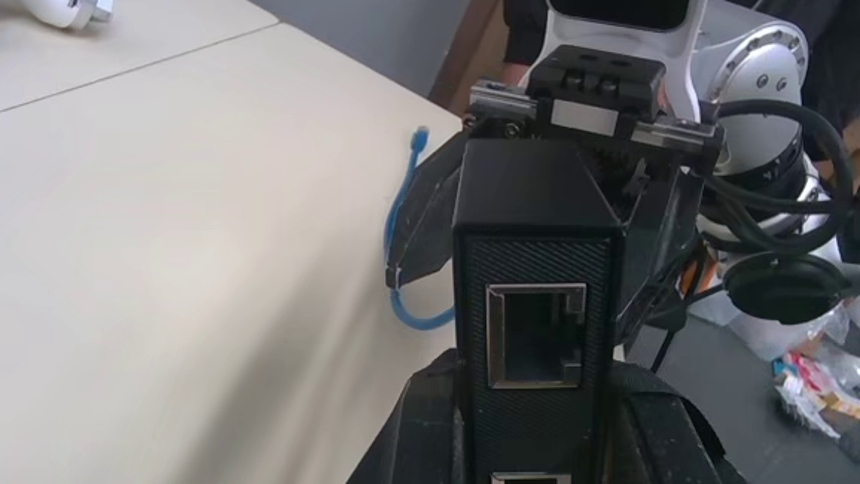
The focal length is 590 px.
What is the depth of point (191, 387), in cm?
22.0
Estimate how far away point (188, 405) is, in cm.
21.5
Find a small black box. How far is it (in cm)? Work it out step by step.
Location: (537, 231)
Edge pixels: (460, 357), (610, 357)
Size in pixels = 610 - 460 = 150 px
Actual size ≈ 2.0 cm
Distance from the camera = focal length * actual size / size in pixels = 590 * 2.0 / 150 = 7.9 cm
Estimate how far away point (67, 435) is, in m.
0.188
